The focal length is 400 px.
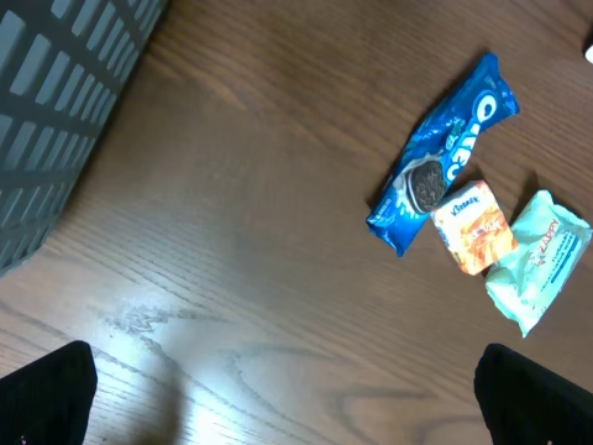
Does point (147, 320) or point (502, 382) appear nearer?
point (502, 382)

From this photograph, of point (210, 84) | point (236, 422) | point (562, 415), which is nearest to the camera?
point (562, 415)

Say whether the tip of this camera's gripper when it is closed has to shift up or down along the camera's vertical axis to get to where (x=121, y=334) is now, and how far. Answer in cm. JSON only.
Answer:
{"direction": "down", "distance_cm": 6.7}

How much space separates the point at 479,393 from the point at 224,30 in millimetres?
341

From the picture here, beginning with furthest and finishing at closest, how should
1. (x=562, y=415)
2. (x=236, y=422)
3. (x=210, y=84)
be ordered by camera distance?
(x=236, y=422)
(x=210, y=84)
(x=562, y=415)

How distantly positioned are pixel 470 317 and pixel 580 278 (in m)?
0.125

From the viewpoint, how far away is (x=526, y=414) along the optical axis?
7.9 centimetres

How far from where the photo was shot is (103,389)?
1.177 ft

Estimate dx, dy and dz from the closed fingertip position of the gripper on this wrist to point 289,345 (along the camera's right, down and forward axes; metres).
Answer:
(-0.003, 0.083, 0.287)

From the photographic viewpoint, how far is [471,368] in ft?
1.352

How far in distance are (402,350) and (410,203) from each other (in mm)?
151

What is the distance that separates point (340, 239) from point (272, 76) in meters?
0.160

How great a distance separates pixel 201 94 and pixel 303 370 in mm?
272

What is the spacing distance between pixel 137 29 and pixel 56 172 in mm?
114

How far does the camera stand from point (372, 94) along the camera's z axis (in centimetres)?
37.0

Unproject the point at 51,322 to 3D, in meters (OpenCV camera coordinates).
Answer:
(-0.218, 0.088, 0.347)

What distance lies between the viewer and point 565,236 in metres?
0.359

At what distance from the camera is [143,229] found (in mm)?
352

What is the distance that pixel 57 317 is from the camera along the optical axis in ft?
1.139

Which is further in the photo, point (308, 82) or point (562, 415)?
point (308, 82)

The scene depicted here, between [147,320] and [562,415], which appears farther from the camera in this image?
[147,320]

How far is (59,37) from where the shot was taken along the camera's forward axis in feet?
0.586

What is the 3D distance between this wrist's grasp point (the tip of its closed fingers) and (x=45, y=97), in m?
0.183

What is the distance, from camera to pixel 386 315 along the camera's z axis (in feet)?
1.291

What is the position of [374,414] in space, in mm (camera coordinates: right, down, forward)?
(78, 192, 401)

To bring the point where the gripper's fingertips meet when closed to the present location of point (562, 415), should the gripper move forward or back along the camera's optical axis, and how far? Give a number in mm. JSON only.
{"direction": "back", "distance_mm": 26}

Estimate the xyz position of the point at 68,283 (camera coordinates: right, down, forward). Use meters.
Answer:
(-0.202, 0.054, 0.346)
